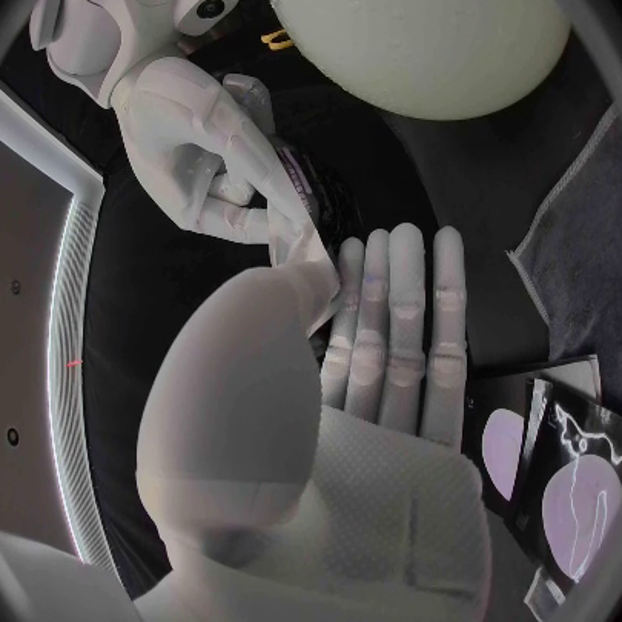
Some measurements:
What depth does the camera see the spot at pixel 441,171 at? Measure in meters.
0.192 meters
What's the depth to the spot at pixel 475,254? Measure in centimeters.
17.1 centimeters
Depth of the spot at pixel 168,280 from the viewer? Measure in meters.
0.647 meters
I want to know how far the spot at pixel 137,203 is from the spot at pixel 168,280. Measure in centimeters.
47.2 centimeters
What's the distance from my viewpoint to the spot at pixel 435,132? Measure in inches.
7.1 inches
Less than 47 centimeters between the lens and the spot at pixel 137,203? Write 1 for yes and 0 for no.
0
